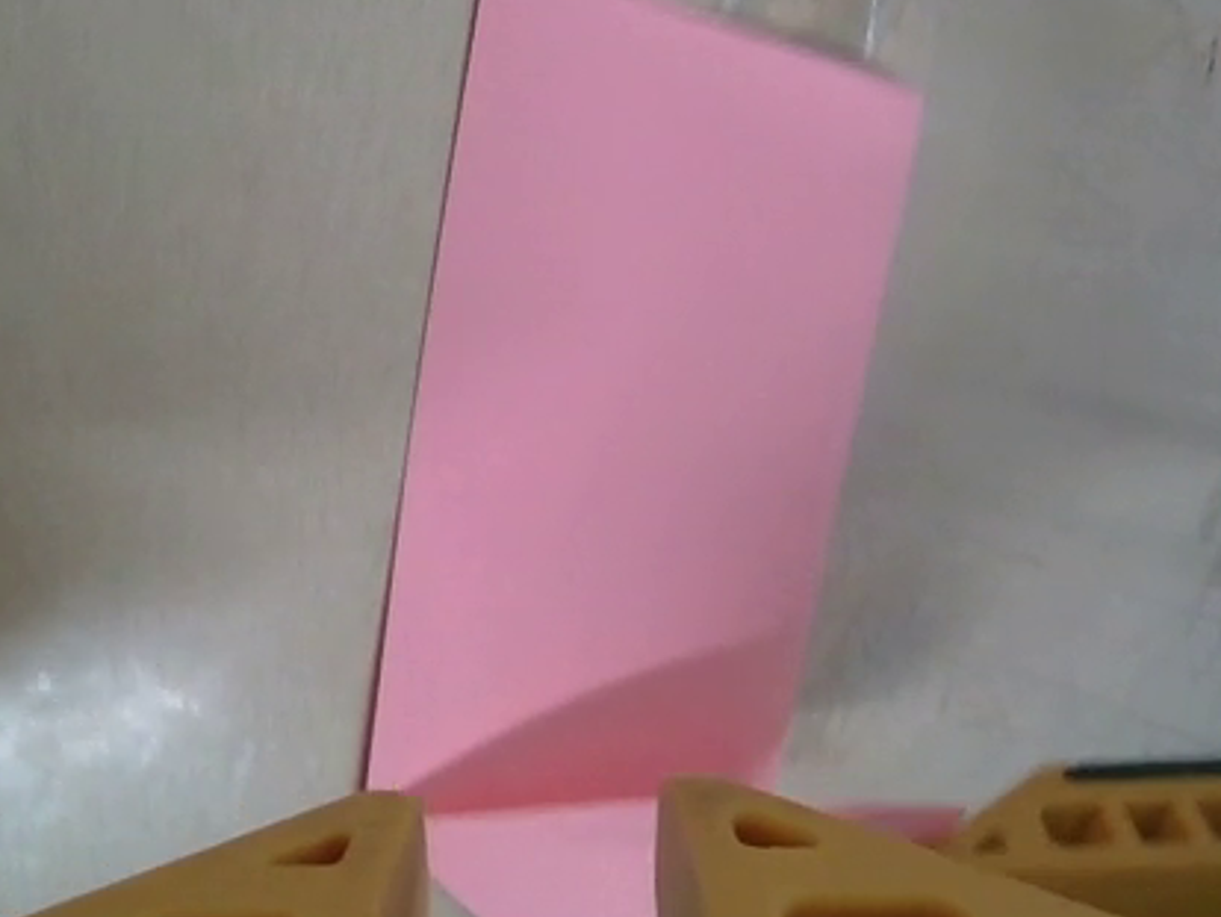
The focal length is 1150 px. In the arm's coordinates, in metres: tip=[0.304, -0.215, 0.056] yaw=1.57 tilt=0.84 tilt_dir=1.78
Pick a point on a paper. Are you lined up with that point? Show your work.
Paper: at (682, 184)
Going straight down, the gripper lands at: (255, 664)
Error right in the image ≈ 0.068 m
Error up in the image ≈ 0.045 m
Image right, in the arm's axes = (cos(yaw), sin(yaw)) = (cos(1.57), sin(1.57)) = (0.001, 1.000)
Image up, in the arm's axes = (-sin(yaw), cos(yaw)) = (-1.000, 0.001)
Move = error right * image right + error up * image up = 0.068 * (0.001, 1.000) + 0.045 * (-1.000, 0.001) = (-0.045, 0.068) m
New position = tip + move = (0.304, -0.215) + (-0.045, 0.068) = (0.259, -0.147) m
Distance to move = sqrt((-0.045)^2 + 0.068^2) = 0.082 m
Lined up (within 0.02 m)? 0.082 >= 0.02, so no
